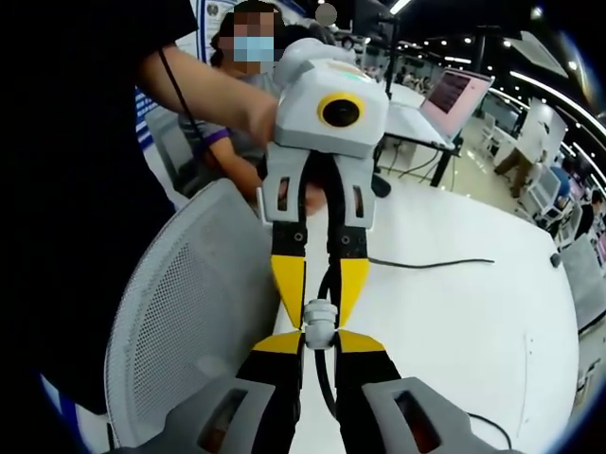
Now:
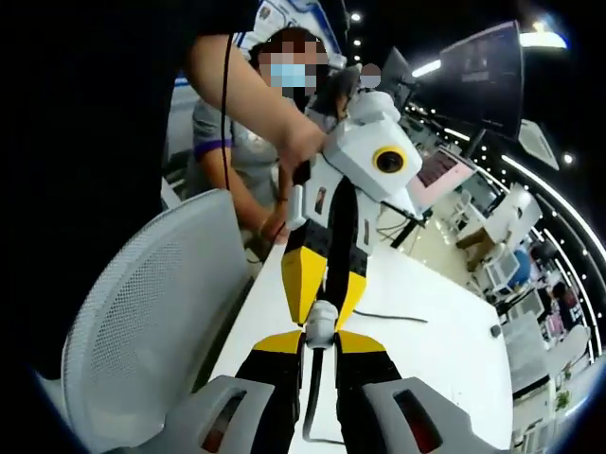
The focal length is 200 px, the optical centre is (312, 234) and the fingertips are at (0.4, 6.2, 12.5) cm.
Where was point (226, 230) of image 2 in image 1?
[239, 219]
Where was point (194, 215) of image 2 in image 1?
[198, 216]
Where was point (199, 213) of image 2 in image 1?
[202, 212]
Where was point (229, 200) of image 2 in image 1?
[232, 188]
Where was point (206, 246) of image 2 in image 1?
[223, 242]
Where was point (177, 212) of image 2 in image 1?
[177, 220]
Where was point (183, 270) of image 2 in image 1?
[211, 270]
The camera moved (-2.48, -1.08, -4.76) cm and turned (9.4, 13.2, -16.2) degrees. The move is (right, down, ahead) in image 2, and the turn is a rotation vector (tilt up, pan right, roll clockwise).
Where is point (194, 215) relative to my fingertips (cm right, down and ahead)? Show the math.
In image 1: (198, 216)
Lens distortion: noticeable, but triangulation still works here
Without the rotation = (198, 216) rotated by (-9.4, -13.2, 16.2) degrees = (137, 205)
Shift in x = 137 - 194 = -57 px
Pixels from centre = 137 - 312 = -175 px
Depth = (focal length * move right - pixels from centre * move ahead) / shift = (200 * (-2.48) - (-175) * (-4.76)) / (-57) = (-496 - 833) / (-57) = -1329 / (-57) = 23.3 cm
Right of the camera ~ -15.7 cm
Down from the camera ~ -2.6 cm
Offset = (right, down, depth) - fingertips = (-15.7, -2.6, 23.3) - (0.4, 6.2, 12.5) = (-16.1, -8.8, 10.8) cm
Would closing now pinch that exact spot? no
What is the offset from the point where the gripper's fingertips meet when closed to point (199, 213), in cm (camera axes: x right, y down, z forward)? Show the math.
In image 1: (202, 212)
Lens distortion: noticeable, but triangulation still works here
Without the rotation = (202, 212) rotated by (-9.4, -13.2, 16.2) degrees = (144, 202)
Shift in x = 144 - 199 = -55 px
Pixels from centre = 144 - 312 = -168 px
Depth = (focal length * move right - pixels from centre * move ahead) / shift = (200 * (-2.48) - (-168) * (-4.76)) / (-55) = (-496 - 799.68) / (-55) = -1295.68 / (-55) = 23.6 cm
Right of the camera ~ -15.1 cm
Down from the camera ~ -2.9 cm
Offset = (right, down, depth) - fingertips = (-15.1, -2.9, 23.6) - (0.4, 6.2, 12.5) = (-15.5, -9.1, 11.1) cm
Would closing now pinch that exact spot? no
